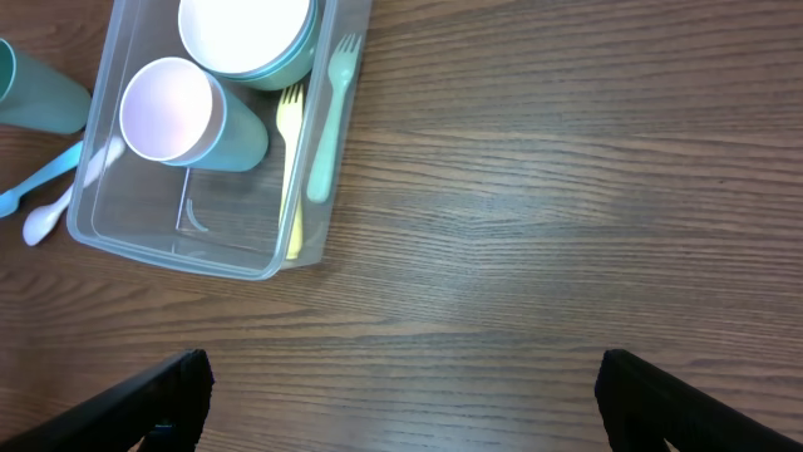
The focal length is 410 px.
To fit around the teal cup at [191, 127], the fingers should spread 6.8 cm.
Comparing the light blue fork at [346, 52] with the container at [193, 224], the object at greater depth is the container.
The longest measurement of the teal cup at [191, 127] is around 11.6 cm.
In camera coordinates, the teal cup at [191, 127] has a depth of 28.8 cm.
